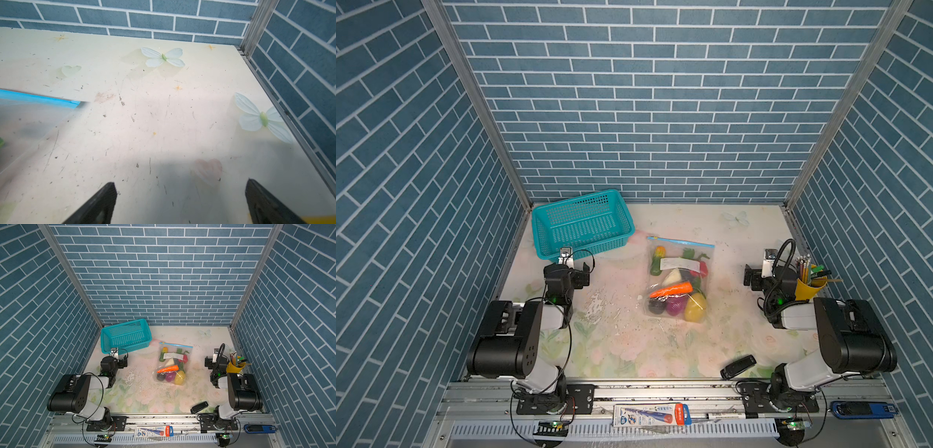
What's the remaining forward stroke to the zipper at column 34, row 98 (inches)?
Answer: 5.3 in
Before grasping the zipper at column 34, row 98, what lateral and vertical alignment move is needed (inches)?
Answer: Left: 8.7 in; up: 0.5 in
